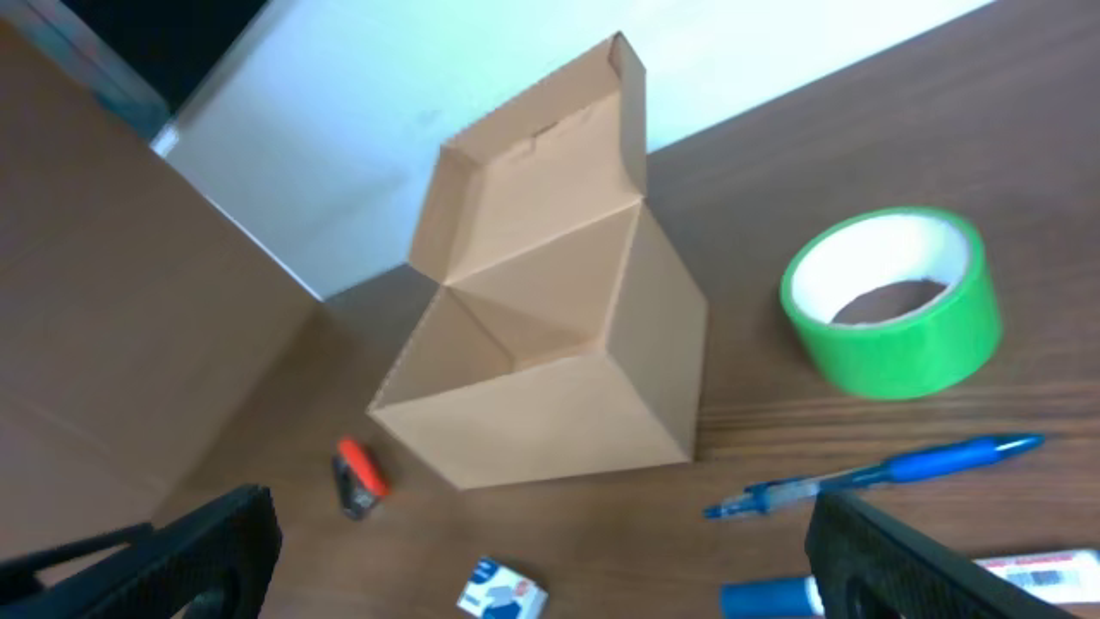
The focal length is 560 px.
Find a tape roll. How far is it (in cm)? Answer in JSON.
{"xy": [899, 358], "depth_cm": 25.5}
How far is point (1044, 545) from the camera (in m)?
0.204
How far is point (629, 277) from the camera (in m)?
0.321
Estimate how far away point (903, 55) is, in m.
0.479
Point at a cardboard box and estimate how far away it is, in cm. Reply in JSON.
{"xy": [540, 389], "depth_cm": 30.2}
